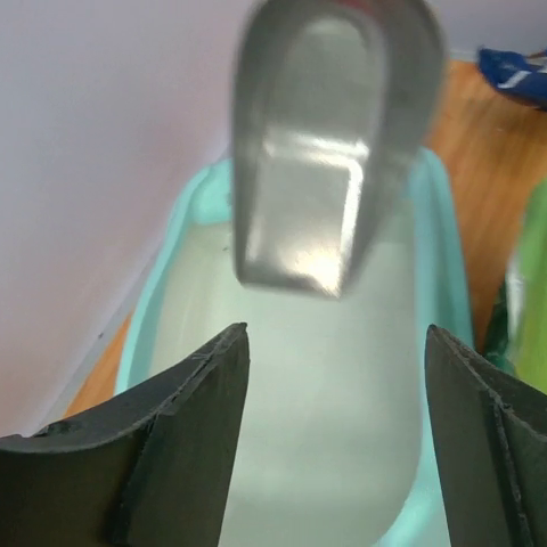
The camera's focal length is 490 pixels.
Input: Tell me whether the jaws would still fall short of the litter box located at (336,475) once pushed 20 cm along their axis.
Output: No
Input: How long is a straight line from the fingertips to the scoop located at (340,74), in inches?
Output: 4.1 in
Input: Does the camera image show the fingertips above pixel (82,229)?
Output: No
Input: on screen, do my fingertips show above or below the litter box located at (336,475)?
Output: Above
